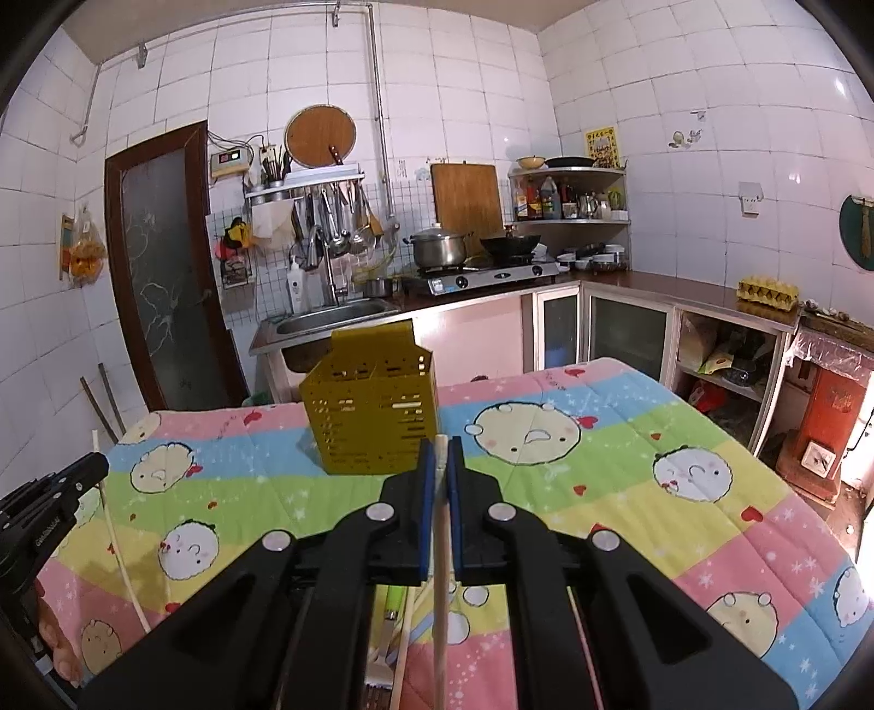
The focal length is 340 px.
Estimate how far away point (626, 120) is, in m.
1.444
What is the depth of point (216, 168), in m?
1.182
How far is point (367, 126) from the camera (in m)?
1.471
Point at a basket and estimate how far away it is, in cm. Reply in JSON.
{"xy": [368, 395], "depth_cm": 36.2}
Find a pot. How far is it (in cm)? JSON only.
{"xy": [438, 247], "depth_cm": 142.9}
